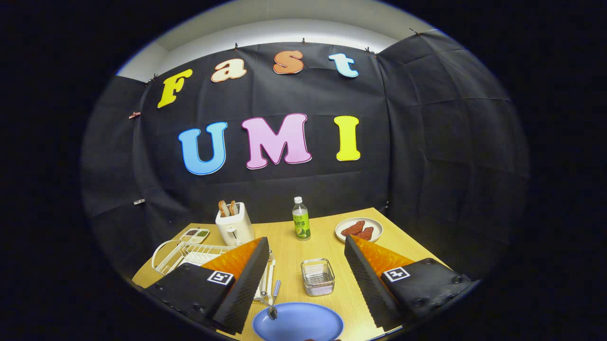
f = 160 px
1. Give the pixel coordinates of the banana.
No banana visible
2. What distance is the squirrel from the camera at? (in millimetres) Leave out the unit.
Not in this picture
3. Does pixel (303, 108) lie farther from the camera than pixel (287, 256)?
Yes
4. Along the viewing direction, how far away is the green-labelled bottle? (in millimetres) Leave out the unit.
536
5. Give the pixel coordinates of the table.
(327, 237)
